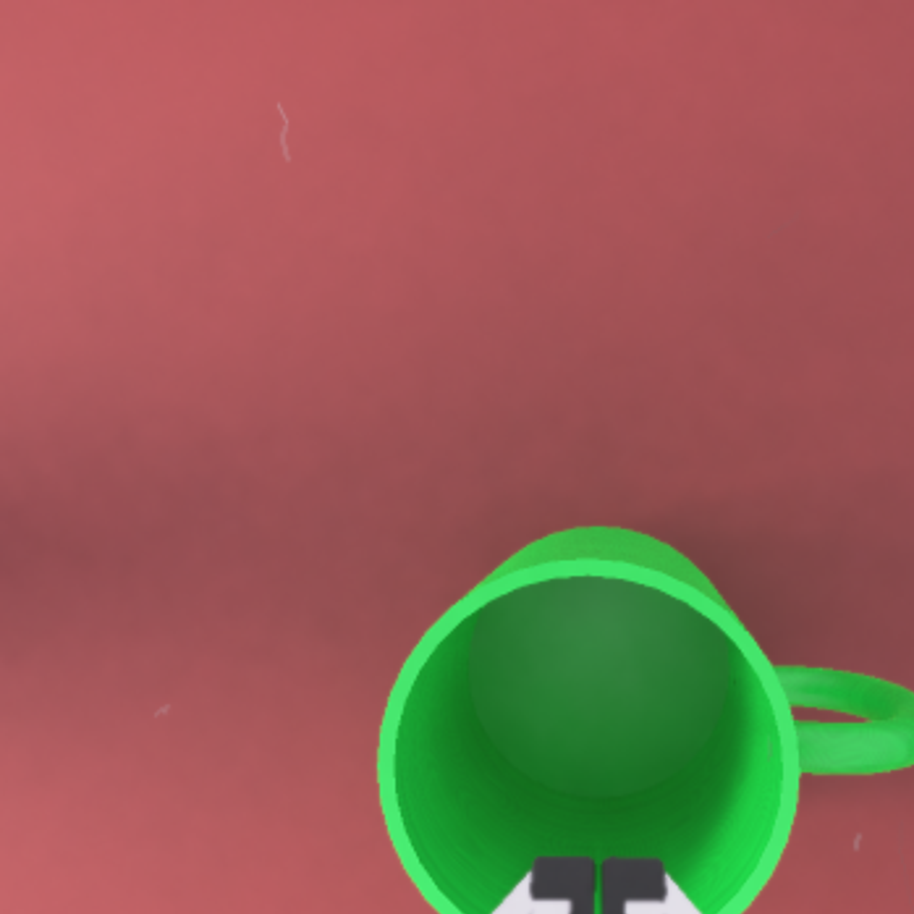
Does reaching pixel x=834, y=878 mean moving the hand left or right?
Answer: My answer: right.
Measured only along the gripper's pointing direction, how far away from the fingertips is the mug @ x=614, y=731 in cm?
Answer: The mug @ x=614, y=731 is 16.9 centimetres ahead.
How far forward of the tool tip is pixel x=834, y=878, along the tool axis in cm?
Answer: I'd say 17.2 centimetres.
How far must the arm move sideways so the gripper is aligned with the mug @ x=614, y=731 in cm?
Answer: 0.4 centimetres to the right or so.
